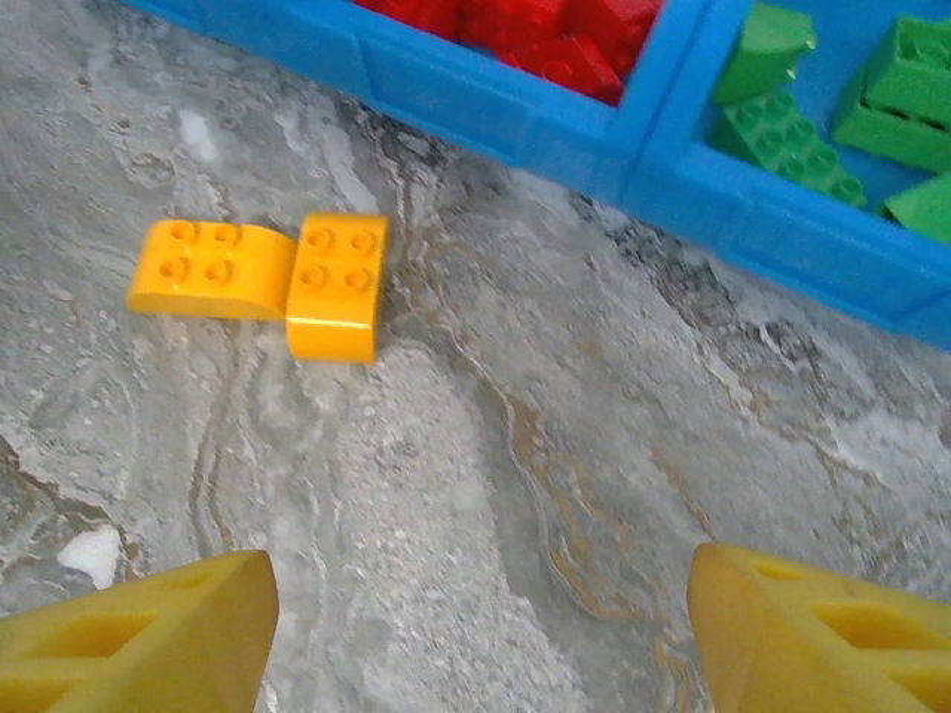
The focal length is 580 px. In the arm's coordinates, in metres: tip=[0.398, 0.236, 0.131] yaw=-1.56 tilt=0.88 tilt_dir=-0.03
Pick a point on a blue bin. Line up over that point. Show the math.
Blue bin: at (639, 156)
Spot straight below the gripper: (469, 603)
Gap right in the picture ~ 0.057 m
Gap up in the picture ~ 0.136 m
Picture right, in the arm's axes = (cos(yaw), sin(yaw)) = (cos(-1.56), sin(-1.56)) = (0.011, -1.000)
Picture up, in the arm's axes = (-sin(yaw), cos(yaw)) = (1.000, 0.011)
Move = gap right * picture right + gap up * picture up = 0.057 * (0.011, -1.000) + 0.136 * (1.000, 0.011) = (0.137, -0.056) m
New position = tip + move = (0.398, 0.236) + (0.137, -0.056) = (0.535, 0.180) m
Length of the move = sqrt(0.137**2 + (-0.056)**2) = 0.148 m
Lined up before moving (within 0.02 m)? 0.148 >= 0.02, so no
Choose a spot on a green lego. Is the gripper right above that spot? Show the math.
Green lego: at (764, 132)
Spot straight below the gripper: (469, 603)
Gap right in the picture ~ 0.123 m
Gap up in the picture ~ 0.176 m
Picture right, in the arm's axes = (cos(yaw), sin(yaw)) = (cos(-1.56), sin(-1.56)) = (0.011, -1.000)
Picture up, in the arm's axes = (-sin(yaw), cos(yaw)) = (1.000, 0.011)
Move = gap right * picture right + gap up * picture up = 0.123 * (0.011, -1.000) + 0.176 * (1.000, 0.011) = (0.177, -0.121) m
New position = tip + move = (0.398, 0.236) + (0.177, -0.121) = (0.575, 0.115) m
Length of the move = sqrt(0.177**2 + (-0.121)**2) = 0.214 m
Lined up (within 0.02 m)? 0.214 >= 0.02, so no
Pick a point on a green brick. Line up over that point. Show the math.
Green brick: at (919, 144)
Spot straight below the gripper: (469, 603)
Gap right in the picture ~ 0.197 m
Gap up in the picture ~ 0.179 m
Picture right, in the arm's axes = (cos(yaw), sin(yaw)) = (cos(-1.56), sin(-1.56)) = (0.011, -1.000)
Picture up, in the arm's axes = (-sin(yaw), cos(yaw)) = (1.000, 0.011)
Move = gap right * picture right + gap up * picture up = 0.197 * (0.011, -1.000) + 0.179 * (1.000, 0.011) = (0.181, -0.195) m
New position = tip + move = (0.398, 0.236) + (0.181, -0.195) = (0.579, 0.041) m
Length of the move = sqrt(0.181**2 + (-0.195)**2) = 0.266 m
Lined up before moving (within 0.02 m)? 0.266 >= 0.02, so no
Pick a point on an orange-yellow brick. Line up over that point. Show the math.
Orange-yellow brick: at (342, 248)
Spot straight below the gripper: (469, 603)
Gap right in the picture ~ -0.048 m
Gap up in the picture ~ 0.123 m
Picture right, in the arm's axes = (cos(yaw), sin(yaw)) = (cos(-1.56), sin(-1.56)) = (0.011, -1.000)
Picture up, in the arm's axes = (-sin(yaw), cos(yaw)) = (1.000, 0.011)
Move = gap right * picture right + gap up * picture up = -0.048 * (0.011, -1.000) + 0.123 * (1.000, 0.011) = (0.122, 0.049) m
New position = tip + move = (0.398, 0.236) + (0.122, 0.049) = (0.520, 0.285) m
Length of the move = sqrt(0.122**2 + 0.049**2) = 0.131 m
Lined up before moving (within 0.02 m)? 0.131 >= 0.02, so no
